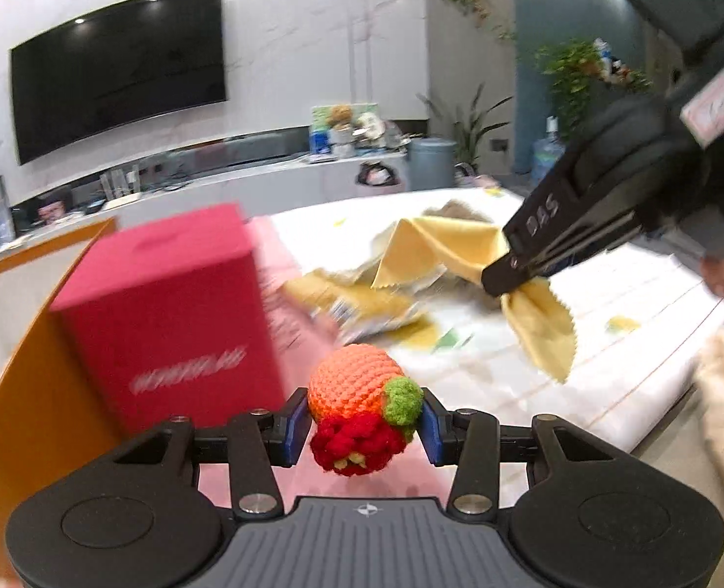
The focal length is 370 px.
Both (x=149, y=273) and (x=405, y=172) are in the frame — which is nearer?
(x=149, y=273)

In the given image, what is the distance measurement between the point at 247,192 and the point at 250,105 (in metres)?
0.50

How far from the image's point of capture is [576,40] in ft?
6.51

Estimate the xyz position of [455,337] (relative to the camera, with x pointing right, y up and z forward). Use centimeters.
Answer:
(7.8, -3.7, 30.1)

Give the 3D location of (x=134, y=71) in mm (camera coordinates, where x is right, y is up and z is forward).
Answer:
(-1067, 1062, 1242)

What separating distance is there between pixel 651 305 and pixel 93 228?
614mm

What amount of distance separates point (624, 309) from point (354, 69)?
6.289ft

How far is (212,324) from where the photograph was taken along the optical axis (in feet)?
0.59

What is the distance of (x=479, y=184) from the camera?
63.45 inches

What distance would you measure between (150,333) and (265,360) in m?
0.07

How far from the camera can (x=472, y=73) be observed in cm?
198.7

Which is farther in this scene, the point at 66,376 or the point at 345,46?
the point at 345,46

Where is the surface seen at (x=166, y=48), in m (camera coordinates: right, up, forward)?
(-0.915, 1.168, 1.252)

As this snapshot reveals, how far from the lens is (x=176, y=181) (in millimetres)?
1620

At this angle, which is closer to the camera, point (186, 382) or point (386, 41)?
point (186, 382)

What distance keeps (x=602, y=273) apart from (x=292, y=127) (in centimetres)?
176.5

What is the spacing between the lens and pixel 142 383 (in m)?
0.17

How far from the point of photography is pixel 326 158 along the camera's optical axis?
1.77 meters

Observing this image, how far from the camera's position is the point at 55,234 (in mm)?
1273

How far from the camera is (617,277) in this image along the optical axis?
15.76 inches

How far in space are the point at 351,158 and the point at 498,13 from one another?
1561 mm

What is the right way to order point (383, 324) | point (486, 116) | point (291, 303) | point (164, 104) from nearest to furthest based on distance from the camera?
1. point (383, 324)
2. point (291, 303)
3. point (164, 104)
4. point (486, 116)

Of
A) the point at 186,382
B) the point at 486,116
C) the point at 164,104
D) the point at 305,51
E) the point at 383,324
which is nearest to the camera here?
the point at 186,382
